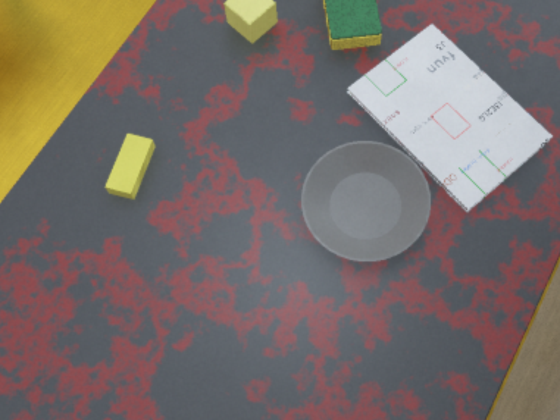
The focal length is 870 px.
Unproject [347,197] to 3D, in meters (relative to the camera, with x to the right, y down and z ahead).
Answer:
(0.085, -0.016, 1.100)

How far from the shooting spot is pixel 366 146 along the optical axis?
43.48 inches

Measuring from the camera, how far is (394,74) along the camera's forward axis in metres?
1.152

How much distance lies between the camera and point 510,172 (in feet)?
3.585

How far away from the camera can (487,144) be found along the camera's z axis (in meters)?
1.108

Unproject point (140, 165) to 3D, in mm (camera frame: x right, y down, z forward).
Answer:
(-173, -57, 1113)

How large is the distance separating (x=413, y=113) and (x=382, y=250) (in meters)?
0.195

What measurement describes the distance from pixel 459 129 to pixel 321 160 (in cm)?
18.7

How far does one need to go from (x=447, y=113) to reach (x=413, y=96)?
2.00 inches

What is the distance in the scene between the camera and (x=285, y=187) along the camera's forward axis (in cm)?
111.4

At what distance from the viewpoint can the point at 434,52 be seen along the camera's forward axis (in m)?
1.161

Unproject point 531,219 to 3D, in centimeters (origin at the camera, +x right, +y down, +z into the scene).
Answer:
(31.7, 1.3, 108.1)

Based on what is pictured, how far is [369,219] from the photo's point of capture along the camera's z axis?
1088mm

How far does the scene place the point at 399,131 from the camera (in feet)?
3.679

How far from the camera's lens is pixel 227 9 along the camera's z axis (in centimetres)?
116.9
